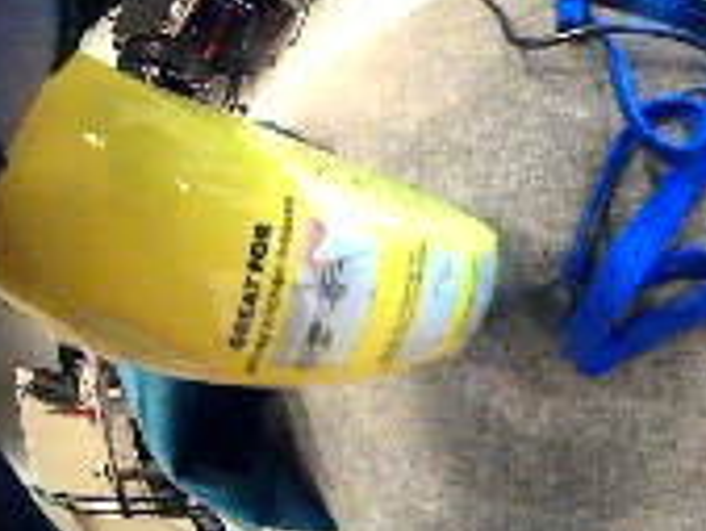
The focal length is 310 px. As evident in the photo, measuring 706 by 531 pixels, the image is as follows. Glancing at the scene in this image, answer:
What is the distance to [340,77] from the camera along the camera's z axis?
201 mm

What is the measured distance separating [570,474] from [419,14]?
9.48 inches

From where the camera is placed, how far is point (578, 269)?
0.08 meters

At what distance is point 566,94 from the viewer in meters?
0.09

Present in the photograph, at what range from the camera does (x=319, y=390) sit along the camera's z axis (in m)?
0.18

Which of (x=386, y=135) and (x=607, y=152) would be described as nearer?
(x=607, y=152)

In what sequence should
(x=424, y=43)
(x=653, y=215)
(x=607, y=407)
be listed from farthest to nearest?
(x=424, y=43) > (x=607, y=407) > (x=653, y=215)

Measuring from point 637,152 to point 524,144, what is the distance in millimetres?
43

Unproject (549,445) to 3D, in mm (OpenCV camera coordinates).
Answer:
(60, 66, 88)

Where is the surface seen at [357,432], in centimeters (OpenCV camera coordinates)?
(-0.2, 8.5, 15.7)

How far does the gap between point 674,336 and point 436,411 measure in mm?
92

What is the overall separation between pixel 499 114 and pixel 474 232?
0.06 m

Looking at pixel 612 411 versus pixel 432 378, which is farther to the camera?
pixel 432 378

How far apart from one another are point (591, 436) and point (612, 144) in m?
0.10

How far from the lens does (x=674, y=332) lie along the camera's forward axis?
0.06 meters

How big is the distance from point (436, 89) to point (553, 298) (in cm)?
11.3

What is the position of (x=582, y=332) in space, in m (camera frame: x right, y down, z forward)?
(0.059, 0.021, 0.069)

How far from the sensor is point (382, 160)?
159 mm

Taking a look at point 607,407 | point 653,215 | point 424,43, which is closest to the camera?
point 653,215

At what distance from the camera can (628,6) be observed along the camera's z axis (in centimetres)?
6.0

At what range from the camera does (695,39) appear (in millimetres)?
42

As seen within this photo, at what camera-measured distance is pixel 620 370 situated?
0.239 ft

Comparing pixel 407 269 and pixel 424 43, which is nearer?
pixel 407 269
